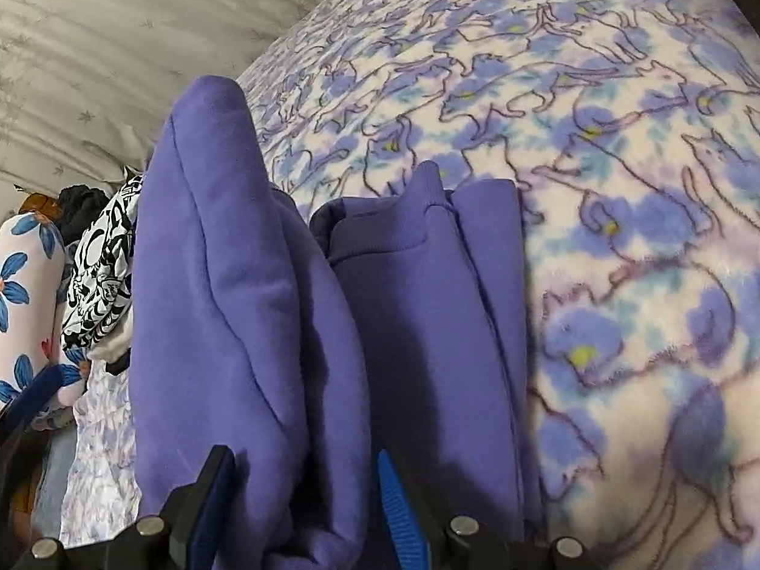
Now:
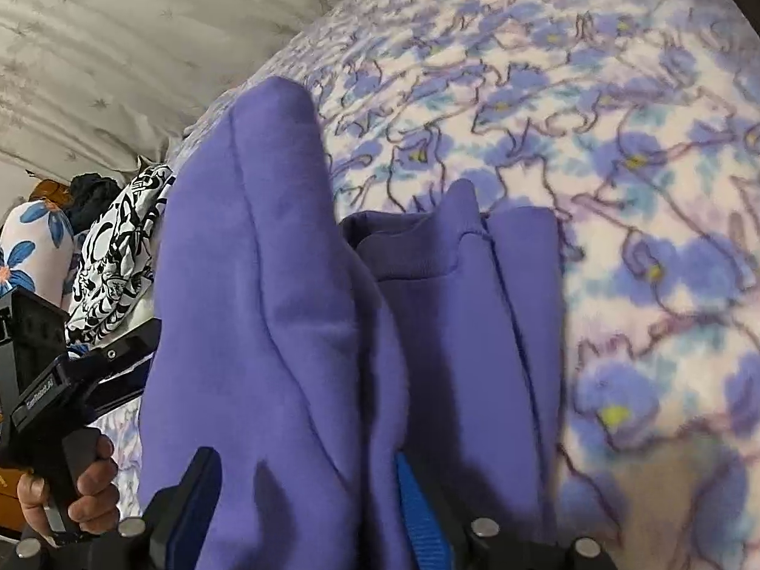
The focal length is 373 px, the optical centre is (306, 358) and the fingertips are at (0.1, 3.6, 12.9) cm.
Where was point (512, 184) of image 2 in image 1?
[476, 164]
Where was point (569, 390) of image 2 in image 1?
[538, 338]
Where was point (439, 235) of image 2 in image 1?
[408, 212]
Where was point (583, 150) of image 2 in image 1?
[541, 127]
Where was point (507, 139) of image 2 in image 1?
[471, 124]
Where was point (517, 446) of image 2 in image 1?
[489, 395]
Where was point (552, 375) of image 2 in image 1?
[518, 326]
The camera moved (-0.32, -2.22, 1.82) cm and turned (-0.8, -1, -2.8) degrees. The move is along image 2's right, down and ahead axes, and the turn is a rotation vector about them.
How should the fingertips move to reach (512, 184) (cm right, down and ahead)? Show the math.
Same point in image 1: (476, 164)
Lens distortion: too large to triangulate
Depth by eye ≈ 20.7 cm
Right of the camera ≈ 14.1 cm
Down from the camera ≈ -11.9 cm
From the fingertips = (right, down, depth) − fingertips = (14.1, -11.9, 20.7) − (0.1, 3.6, 12.9) = (14.0, -15.5, 7.8) cm
Would closing now pinch that exact spot? no
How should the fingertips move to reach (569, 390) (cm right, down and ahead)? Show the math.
Same point in image 1: (538, 338)
Lens distortion: too large to triangulate
Depth by eye ≈ 14.5 cm
Right of the camera ≈ 12.6 cm
Down from the camera ≈ 1.5 cm
From the fingertips = (right, down, depth) − fingertips = (12.6, 1.5, 14.5) − (0.1, 3.6, 12.9) = (12.5, -2.1, 1.6) cm
Would closing now pinch that exact spot? no
